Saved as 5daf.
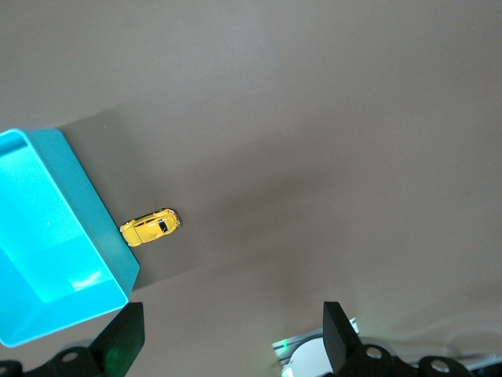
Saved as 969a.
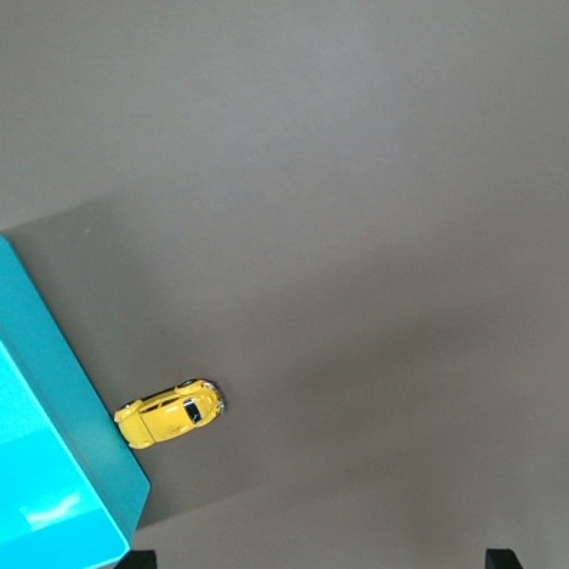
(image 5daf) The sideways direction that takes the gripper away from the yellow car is right.
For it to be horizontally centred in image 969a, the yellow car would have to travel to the right.
